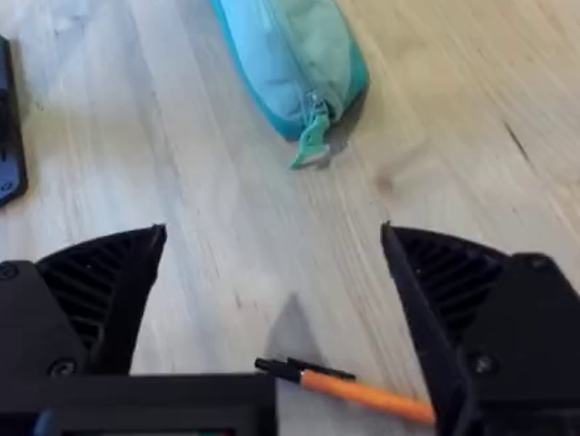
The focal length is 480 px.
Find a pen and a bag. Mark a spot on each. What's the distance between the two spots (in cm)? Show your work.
Pen: pixel (321, 378), depth ≈ 29.5 cm
Bag: pixel (283, 23), depth ≈ 28.4 cm
Difference in the image plane ≈ 21.5 cm
Depth difference = 29.5 - 28.4 = 1.1 cm
Total distance = sqrt(difference in the image plane^2 + depth difference^2) = sqrt(21.5^2 + 1.1^2) = 21.5 cm
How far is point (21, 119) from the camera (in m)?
0.48
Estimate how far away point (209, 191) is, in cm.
37.5
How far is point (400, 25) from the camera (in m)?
0.35
